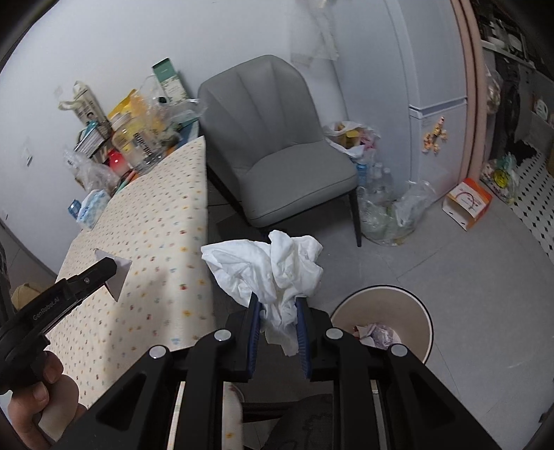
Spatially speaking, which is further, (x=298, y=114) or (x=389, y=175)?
(x=389, y=175)

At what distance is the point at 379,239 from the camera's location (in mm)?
936

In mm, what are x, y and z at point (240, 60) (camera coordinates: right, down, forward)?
(-170, -786, 795)

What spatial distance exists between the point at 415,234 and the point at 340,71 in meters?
0.906

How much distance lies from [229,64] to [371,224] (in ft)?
3.276

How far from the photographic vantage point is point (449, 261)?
2.465 ft

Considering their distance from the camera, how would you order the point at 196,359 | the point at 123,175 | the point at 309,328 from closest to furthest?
the point at 196,359 < the point at 309,328 < the point at 123,175

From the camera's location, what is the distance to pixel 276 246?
11.9 centimetres

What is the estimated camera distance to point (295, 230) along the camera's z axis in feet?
3.951

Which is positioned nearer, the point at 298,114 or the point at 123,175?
the point at 123,175

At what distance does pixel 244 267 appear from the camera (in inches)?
4.50

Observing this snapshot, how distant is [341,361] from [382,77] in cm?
95.8

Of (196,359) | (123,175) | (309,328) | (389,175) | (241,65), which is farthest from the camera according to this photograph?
(389,175)

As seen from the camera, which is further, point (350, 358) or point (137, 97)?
point (137, 97)

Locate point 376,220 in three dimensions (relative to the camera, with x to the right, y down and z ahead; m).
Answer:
(0.438, -0.025, 0.875)

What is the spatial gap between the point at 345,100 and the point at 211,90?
2.317 feet

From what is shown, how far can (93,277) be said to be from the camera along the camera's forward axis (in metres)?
0.128

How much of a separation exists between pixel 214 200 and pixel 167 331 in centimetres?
113.6

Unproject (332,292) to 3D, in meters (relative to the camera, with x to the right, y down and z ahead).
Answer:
(0.246, 0.297, 0.898)

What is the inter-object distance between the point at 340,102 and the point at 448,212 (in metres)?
0.851

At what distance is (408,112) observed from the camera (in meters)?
0.636

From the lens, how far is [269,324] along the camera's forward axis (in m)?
0.109

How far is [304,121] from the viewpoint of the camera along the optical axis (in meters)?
0.865
